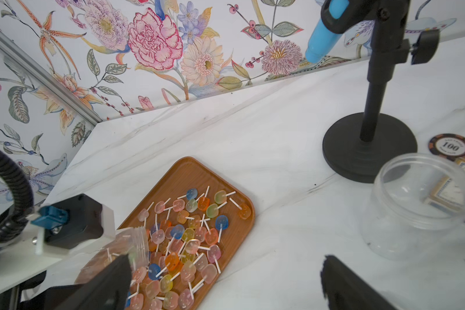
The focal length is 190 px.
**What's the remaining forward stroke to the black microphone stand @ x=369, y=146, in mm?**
189

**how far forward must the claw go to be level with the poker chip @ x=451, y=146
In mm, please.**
166

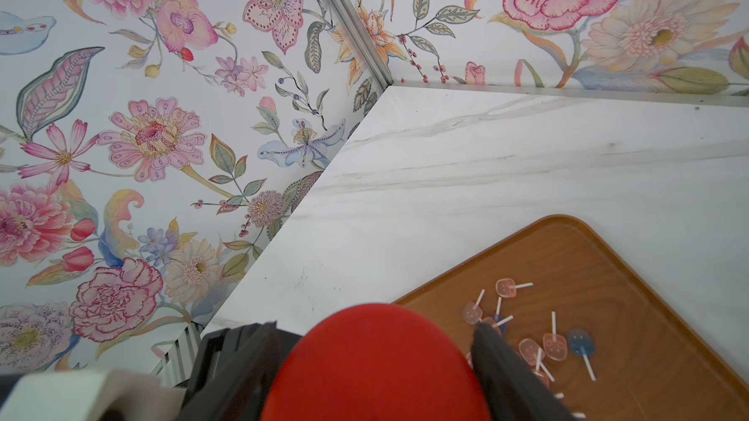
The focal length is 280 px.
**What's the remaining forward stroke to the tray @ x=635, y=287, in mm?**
146

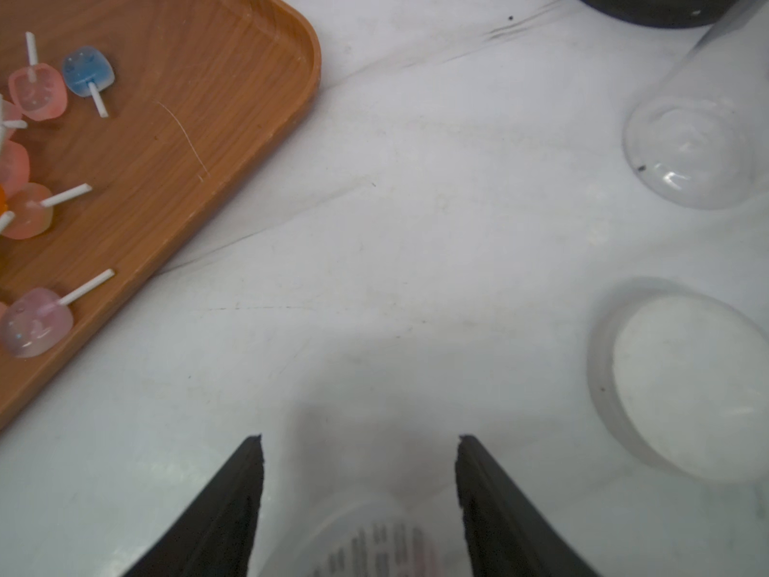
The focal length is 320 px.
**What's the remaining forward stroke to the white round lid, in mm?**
17

